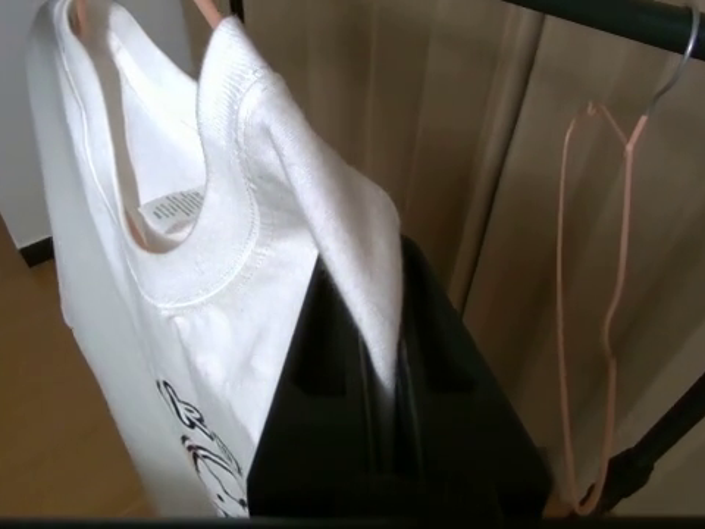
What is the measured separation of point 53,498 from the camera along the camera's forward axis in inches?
47.25

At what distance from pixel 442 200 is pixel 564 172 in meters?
0.276

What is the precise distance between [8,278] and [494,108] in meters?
1.883

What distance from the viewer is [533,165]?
843 millimetres

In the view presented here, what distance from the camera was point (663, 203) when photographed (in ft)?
2.331

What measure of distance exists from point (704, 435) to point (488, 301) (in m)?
0.460

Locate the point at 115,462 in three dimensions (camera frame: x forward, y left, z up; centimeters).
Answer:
(127.9, 66.4, -55.3)

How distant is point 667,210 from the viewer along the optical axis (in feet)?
2.335

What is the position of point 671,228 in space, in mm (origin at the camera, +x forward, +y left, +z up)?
(720, -477, 54)

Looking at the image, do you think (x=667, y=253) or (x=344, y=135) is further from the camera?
(x=344, y=135)

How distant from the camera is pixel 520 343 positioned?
1.111 m

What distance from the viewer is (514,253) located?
3.243 ft

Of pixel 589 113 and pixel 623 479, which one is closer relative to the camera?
pixel 623 479

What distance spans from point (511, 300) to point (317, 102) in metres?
0.642

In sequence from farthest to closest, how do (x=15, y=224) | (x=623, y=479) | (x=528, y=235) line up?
1. (x=15, y=224)
2. (x=528, y=235)
3. (x=623, y=479)

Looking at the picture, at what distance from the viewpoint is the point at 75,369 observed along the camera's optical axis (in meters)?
1.484

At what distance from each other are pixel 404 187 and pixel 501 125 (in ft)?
0.970

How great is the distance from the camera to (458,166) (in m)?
0.932

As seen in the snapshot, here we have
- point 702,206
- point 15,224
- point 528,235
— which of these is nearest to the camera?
point 702,206

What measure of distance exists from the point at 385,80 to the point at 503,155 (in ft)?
0.899

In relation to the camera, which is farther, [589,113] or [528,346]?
[528,346]

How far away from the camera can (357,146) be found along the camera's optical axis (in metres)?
1.110

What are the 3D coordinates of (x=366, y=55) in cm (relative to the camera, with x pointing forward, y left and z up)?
(94.1, -2.7, 41.8)
